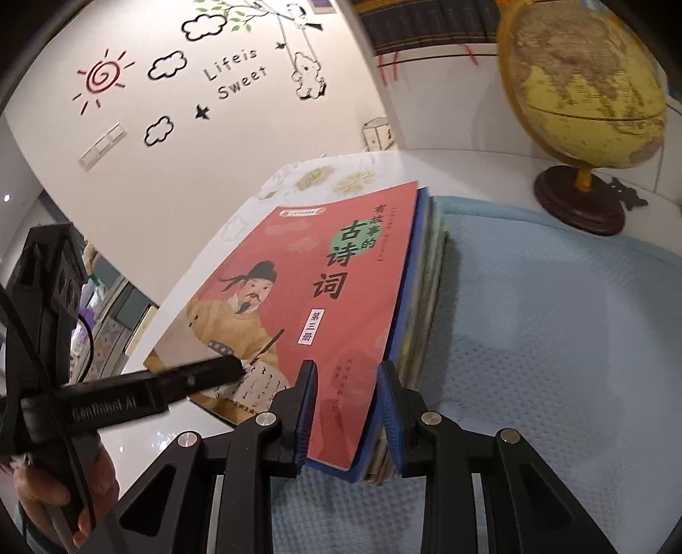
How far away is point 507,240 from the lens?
0.214m

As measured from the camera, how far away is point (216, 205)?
1230mm

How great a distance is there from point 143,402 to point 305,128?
195.0 cm

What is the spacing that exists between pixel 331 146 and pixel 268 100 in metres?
0.685

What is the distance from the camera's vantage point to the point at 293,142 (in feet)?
4.945

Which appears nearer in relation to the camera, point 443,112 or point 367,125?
point 443,112

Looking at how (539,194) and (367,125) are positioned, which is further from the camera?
(367,125)

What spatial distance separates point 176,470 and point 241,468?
0.066ft

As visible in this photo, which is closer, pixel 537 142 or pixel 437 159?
pixel 537 142

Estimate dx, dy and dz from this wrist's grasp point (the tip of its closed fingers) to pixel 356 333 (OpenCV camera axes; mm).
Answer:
(6, -20, 16)

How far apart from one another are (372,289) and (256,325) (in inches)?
3.33

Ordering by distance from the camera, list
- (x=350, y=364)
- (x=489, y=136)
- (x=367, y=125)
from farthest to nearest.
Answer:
(x=367, y=125)
(x=489, y=136)
(x=350, y=364)

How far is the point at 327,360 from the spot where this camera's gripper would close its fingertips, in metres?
0.018

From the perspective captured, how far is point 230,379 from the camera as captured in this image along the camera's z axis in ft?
0.487

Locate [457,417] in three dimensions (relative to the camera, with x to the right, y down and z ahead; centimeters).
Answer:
(7.5, 7.6, 15.2)

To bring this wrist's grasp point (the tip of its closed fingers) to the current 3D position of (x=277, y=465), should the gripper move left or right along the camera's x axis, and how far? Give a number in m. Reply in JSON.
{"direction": "left", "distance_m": 0.020}

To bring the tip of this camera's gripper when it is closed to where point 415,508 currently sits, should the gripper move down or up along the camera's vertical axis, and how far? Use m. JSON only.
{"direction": "down", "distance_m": 0.094}

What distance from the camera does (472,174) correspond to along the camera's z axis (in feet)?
1.023

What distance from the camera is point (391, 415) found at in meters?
0.081

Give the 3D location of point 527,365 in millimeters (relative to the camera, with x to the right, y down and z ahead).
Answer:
(129, 44, 150)

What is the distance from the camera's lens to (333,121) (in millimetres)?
1735

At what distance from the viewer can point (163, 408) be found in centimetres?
9.2

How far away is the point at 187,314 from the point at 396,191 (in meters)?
0.211

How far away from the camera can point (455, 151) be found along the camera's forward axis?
36.5 centimetres

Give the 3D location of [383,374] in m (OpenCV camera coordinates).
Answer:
(0.016, 0.029, 0.104)

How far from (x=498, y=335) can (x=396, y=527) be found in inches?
6.04

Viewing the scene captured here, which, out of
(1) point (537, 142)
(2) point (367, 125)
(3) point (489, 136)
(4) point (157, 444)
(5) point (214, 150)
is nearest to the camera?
(1) point (537, 142)
